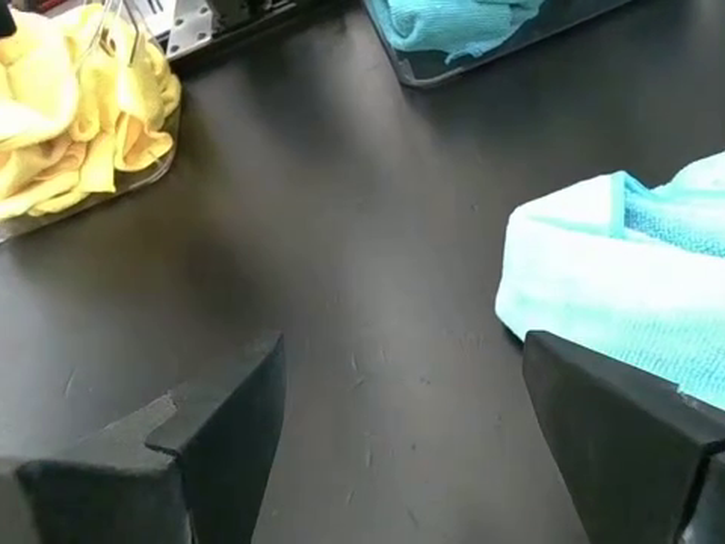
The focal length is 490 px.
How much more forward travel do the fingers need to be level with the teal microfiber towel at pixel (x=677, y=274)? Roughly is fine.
67 mm

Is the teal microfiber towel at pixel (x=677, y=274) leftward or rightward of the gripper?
right

